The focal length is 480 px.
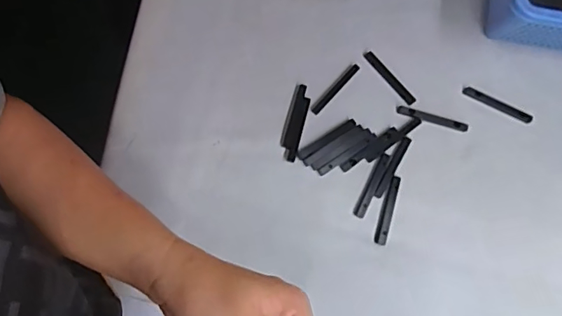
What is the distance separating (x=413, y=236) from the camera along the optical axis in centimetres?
55.0

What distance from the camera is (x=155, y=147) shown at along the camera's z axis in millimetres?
516

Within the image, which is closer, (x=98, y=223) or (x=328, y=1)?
(x=98, y=223)

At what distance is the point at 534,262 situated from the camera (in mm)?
571

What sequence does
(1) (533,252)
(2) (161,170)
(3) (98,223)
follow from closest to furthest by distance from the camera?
(3) (98,223), (2) (161,170), (1) (533,252)

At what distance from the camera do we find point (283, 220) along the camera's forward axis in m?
0.53

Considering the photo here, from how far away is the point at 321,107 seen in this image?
558 millimetres

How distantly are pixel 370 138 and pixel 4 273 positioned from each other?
416 mm

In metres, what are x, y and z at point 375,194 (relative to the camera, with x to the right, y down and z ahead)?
(0.097, 0.039, 0.549)

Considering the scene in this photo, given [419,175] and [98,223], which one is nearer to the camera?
[98,223]

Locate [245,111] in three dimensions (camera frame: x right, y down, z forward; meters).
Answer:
(-0.042, -0.053, 0.541)

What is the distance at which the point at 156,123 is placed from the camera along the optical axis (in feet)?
1.70

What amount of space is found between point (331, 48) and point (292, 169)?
0.15m

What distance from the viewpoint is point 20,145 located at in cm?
30.3

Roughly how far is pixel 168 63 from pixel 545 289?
468 millimetres

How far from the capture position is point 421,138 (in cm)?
56.8

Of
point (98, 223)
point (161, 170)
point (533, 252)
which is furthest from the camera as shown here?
point (533, 252)

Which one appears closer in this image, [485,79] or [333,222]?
[333,222]

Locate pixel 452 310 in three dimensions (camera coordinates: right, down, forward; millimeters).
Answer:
(170, 156, 546)

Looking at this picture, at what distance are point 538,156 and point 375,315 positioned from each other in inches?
9.96

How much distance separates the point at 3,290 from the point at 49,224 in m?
0.08

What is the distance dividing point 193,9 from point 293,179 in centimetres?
22.9

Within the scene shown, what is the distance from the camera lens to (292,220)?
0.54 m
